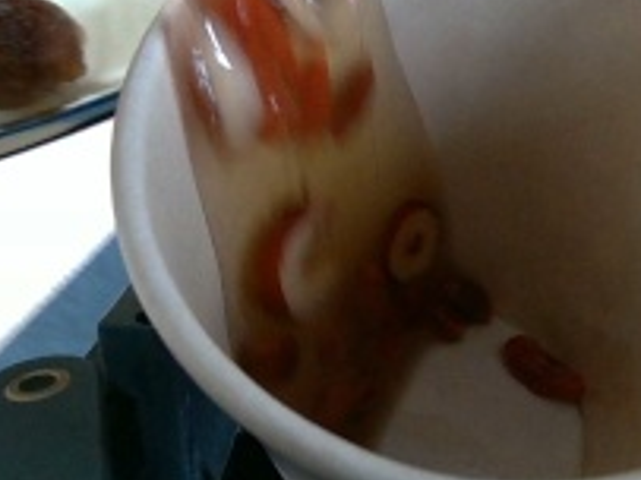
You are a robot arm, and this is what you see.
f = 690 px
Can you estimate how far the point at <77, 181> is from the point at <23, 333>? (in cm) about 6 centimetres
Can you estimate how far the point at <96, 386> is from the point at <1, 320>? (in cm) about 23 centimetres
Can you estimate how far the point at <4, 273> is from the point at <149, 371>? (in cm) about 22 centimetres
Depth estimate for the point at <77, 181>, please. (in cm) about 29 centimetres
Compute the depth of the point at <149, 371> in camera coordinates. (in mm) about 77 millimetres
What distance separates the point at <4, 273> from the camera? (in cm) about 27 centimetres
